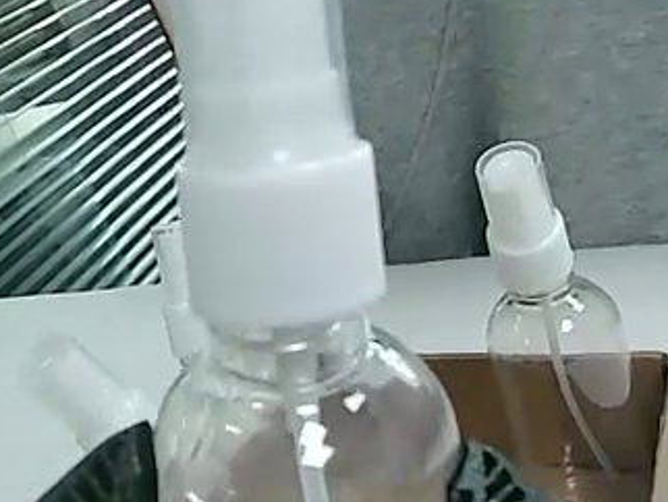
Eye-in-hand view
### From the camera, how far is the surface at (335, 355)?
around 11.9 cm

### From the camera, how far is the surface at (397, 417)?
around 12.3 cm

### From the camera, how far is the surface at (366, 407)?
around 12.1 cm

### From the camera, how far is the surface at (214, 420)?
around 12.2 cm

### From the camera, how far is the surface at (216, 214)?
around 10.8 cm

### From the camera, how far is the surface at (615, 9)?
around 48.7 cm

